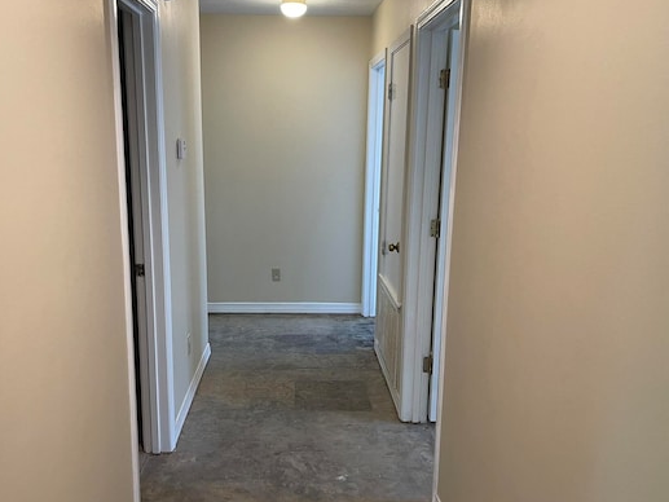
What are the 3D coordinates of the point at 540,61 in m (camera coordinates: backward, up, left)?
(-1.37, 0.45, -0.49)

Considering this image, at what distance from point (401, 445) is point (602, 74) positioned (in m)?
2.23

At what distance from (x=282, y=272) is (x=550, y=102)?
3.76m

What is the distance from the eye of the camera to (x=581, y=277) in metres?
1.16

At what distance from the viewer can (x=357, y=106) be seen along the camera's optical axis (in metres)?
4.65

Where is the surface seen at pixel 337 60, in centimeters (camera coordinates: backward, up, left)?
(-459, 154, -2)

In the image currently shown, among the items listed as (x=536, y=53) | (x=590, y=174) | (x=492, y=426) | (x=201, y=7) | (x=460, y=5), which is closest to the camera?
(x=590, y=174)

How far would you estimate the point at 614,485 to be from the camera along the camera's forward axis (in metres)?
1.05

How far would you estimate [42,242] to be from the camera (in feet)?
4.26

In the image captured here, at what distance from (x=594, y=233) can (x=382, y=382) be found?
8.76 feet

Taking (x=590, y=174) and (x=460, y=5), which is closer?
(x=590, y=174)

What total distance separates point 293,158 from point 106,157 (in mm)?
3038

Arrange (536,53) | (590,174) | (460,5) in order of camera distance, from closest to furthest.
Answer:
1. (590,174)
2. (536,53)
3. (460,5)

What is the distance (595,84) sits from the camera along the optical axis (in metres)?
1.11

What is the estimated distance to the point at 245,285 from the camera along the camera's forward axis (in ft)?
16.1

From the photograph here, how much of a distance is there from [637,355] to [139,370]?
2228mm

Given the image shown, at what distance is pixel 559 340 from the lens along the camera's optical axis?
1257mm

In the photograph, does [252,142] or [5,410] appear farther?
[252,142]

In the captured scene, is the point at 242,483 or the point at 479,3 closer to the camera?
the point at 479,3

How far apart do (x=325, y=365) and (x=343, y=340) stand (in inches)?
19.4

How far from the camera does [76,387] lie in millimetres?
1525

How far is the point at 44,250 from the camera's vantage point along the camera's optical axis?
4.31 ft

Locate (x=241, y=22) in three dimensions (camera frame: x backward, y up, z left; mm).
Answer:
(-4476, 1803, 738)
